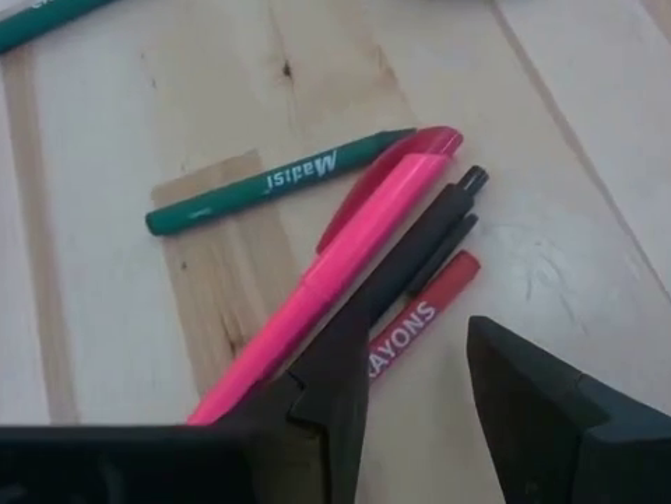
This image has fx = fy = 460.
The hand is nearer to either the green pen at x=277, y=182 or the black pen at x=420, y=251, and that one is the black pen.
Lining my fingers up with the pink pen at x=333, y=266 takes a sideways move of 2.2 cm left.
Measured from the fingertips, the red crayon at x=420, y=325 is 1.5 cm away.
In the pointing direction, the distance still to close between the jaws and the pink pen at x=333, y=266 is 2.2 cm.
